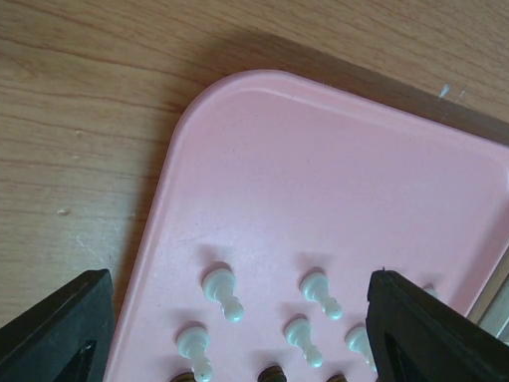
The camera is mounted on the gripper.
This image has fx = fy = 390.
Operator: If I wanted my jaws lined up with the white pawn at pixel (314, 286), how far would I slide sideways, in centimeters? Number only. Count right as positive.
Robot: 3.7
Operator: If I wanted my jaws lined up with the pink tray at pixel (294, 176), how far would I slide sideways, in centimeters? Number only. Count right as positive.
Robot: 2.3
Operator: How far into the scene is the white pawn at pixel (314, 286), counting from the camera, in centimeters? Number only.
Robot: 19.6
Operator: remaining TCP advance to the pink tray at pixel (294, 176), in centimeters? Number only.
Robot: 8.0
